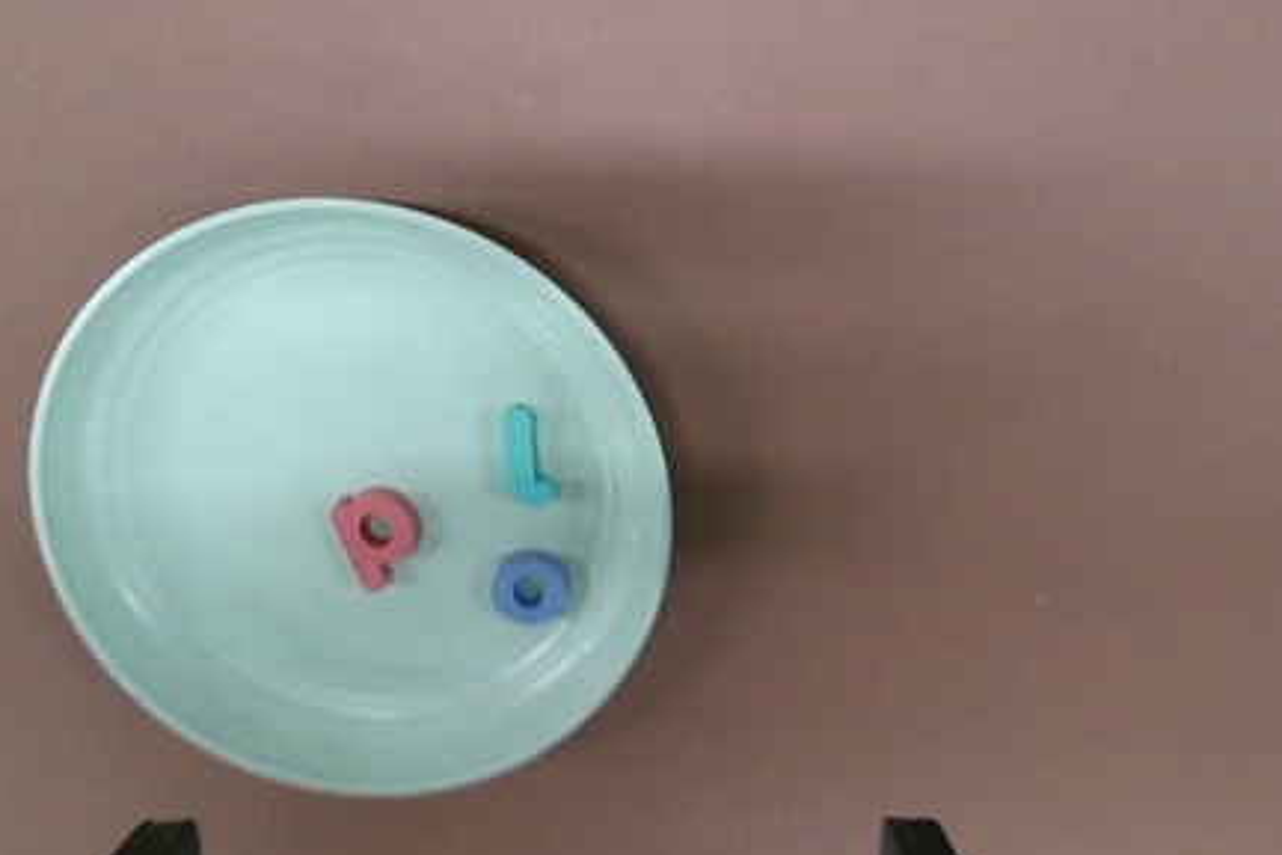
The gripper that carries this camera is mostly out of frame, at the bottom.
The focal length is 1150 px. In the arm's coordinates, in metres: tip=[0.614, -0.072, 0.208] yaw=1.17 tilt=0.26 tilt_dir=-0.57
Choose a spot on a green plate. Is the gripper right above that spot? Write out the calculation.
Green plate: pixel (295, 354)
Going straight down, the gripper lands at: (611, 404)
Error right in the image ≈ -0.098 m
Error up in the image ≈ 0.012 m
Image right, in the arm's axes = (cos(yaw), sin(yaw)) = (cos(1.17), sin(1.17)) = (0.390, 0.921)
Image up, in the arm's axes = (-sin(yaw), cos(yaw)) = (-0.921, 0.390)
Move = error right × image right + error up × image up = -0.098 × (0.390, 0.921) + 0.012 × (-0.921, 0.390) = (-0.049, -0.086) m
Goal = tip + move = (0.614, -0.072) + (-0.049, -0.086) = (0.565, -0.158) m
Length of the move = √((-0.049)² + (-0.086)²) = 0.099 m
Lined up (within 0.02 m)? 0.099 ≥ 0.02, so no
